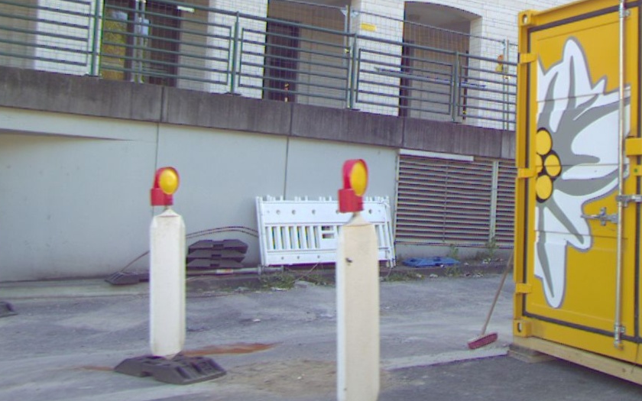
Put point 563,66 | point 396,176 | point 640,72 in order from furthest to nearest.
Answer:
point 396,176, point 563,66, point 640,72

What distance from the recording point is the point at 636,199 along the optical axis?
16.9ft

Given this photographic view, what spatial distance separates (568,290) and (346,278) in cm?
232

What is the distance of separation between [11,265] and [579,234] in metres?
7.49

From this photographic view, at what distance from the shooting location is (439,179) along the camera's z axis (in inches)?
502

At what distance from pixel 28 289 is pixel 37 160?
1688mm

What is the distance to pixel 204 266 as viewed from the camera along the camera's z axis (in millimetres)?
10597

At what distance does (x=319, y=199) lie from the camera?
37.8 feet

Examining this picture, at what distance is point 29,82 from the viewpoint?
9.67 metres

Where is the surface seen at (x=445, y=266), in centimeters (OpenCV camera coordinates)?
(200, 100, 1199)

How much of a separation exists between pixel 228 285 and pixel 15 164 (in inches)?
126

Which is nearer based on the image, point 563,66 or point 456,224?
point 563,66

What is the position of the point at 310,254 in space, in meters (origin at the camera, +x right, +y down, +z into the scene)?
(-0.15, 0.77, 11.24)

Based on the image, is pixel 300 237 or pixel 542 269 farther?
pixel 300 237

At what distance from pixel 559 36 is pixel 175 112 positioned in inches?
241

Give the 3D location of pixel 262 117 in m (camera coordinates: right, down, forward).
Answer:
(-0.86, -1.19, 11.14)

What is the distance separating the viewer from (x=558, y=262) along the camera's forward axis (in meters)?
5.84

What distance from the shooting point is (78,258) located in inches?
402

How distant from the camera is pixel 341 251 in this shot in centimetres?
425

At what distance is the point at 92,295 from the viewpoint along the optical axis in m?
9.29

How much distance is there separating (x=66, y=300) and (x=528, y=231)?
5590 millimetres

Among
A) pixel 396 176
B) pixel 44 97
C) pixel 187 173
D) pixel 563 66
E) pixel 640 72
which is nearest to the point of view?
pixel 640 72

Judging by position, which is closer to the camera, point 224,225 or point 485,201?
point 224,225
